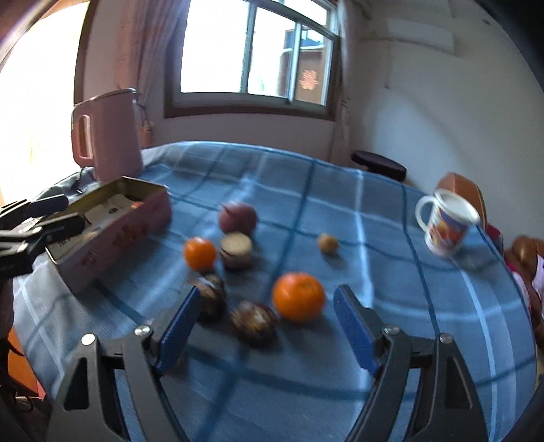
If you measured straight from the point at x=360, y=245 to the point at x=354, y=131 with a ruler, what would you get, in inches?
99.6 inches
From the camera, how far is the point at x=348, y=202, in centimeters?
37.3 centimeters
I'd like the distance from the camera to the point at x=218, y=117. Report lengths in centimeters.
122.0 centimeters
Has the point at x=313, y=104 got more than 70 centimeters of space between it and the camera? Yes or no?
Yes
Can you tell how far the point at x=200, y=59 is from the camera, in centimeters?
96.5 centimeters
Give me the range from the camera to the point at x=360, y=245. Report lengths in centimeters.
27.3 centimeters
